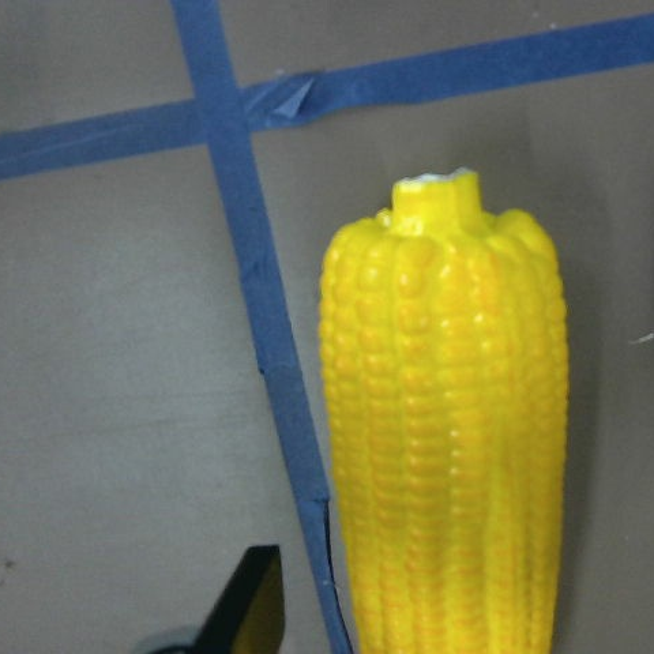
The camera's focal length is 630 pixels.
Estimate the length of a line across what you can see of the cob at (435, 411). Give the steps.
Real size ≈ 4.9 cm
Endpoints: (329, 411), (566, 411)
Apparent size = 566 − 329 = 237 px
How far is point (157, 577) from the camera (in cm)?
18.3
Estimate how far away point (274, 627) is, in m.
0.14
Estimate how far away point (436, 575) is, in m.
0.13
